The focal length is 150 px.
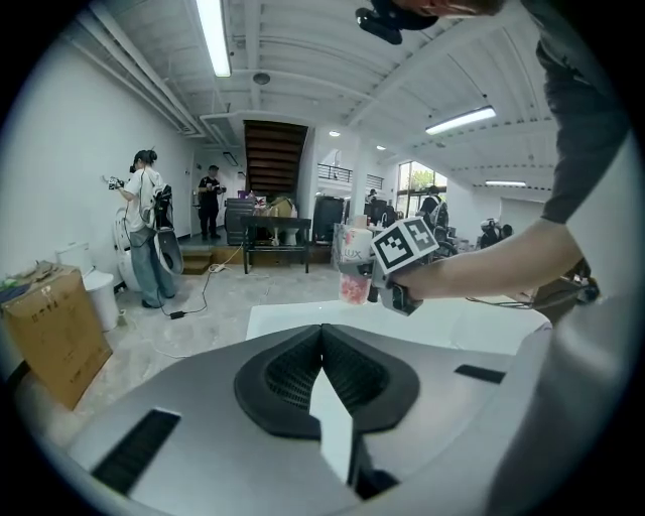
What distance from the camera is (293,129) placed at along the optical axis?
242.3cm

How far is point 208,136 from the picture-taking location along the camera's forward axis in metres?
2.154

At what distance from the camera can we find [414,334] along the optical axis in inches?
20.90

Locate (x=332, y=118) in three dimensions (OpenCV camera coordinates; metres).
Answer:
(0.171, -2.429, 2.164)

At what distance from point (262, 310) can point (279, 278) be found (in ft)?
5.383

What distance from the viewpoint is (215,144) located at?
2.700 m

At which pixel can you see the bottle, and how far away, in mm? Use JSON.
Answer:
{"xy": [354, 288], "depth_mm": 338}

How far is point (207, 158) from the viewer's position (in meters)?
2.832

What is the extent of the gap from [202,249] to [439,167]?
6.057 metres

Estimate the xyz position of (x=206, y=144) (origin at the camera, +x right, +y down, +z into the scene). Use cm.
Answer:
(-271.8, -258.3, 256.3)

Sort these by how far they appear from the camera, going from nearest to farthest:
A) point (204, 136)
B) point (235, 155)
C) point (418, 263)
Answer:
point (418, 263) → point (204, 136) → point (235, 155)

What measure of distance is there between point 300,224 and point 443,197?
667.3 cm

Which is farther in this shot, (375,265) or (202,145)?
(202,145)

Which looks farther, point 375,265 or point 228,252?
point 228,252

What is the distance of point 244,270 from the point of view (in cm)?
217.0

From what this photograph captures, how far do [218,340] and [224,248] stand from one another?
5.671 feet

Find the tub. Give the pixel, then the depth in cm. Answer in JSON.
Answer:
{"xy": [286, 316], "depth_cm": 50.5}

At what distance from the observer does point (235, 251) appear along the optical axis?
2309 millimetres

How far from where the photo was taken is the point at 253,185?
11.692 feet
